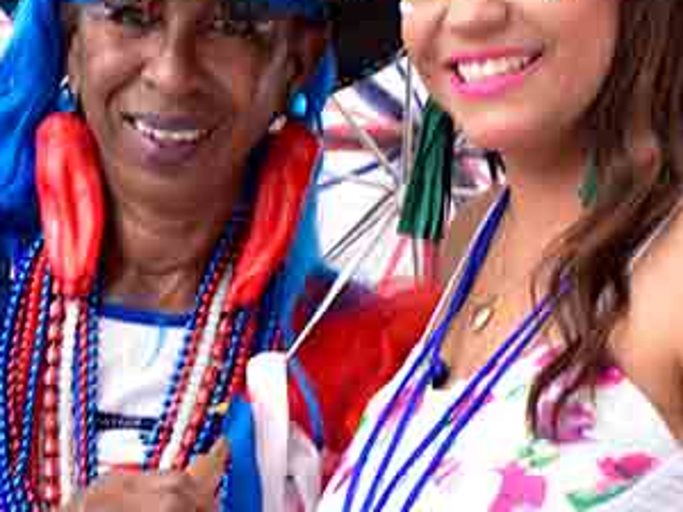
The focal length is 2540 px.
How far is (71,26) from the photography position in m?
2.71

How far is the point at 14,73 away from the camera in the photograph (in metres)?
2.72

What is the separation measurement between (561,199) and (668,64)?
18cm

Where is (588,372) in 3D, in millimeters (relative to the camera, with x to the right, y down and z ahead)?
(204, 96, 2141)

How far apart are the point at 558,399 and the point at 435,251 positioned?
604mm

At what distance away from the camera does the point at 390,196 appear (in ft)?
10.3

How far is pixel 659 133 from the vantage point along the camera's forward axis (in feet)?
7.29

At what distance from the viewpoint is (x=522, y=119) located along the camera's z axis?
2.27 m

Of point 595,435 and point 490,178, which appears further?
point 490,178

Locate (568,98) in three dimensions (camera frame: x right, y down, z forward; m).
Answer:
(0.20, -0.14, 2.26)

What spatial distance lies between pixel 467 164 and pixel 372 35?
372 millimetres

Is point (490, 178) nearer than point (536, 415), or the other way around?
point (536, 415)

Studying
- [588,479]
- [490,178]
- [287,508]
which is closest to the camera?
[588,479]

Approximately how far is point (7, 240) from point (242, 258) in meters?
0.26

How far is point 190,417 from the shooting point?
8.37 ft

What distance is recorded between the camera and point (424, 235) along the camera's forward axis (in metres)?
2.71

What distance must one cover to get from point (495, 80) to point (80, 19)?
0.59 m

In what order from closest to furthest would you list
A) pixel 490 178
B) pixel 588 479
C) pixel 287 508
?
pixel 588 479 → pixel 287 508 → pixel 490 178

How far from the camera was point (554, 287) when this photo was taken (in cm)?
222

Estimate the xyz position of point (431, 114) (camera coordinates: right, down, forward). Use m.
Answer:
(0.09, -0.15, 2.69)

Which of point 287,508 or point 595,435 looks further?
point 287,508

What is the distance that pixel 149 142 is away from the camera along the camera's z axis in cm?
258

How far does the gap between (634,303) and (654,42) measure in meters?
0.24
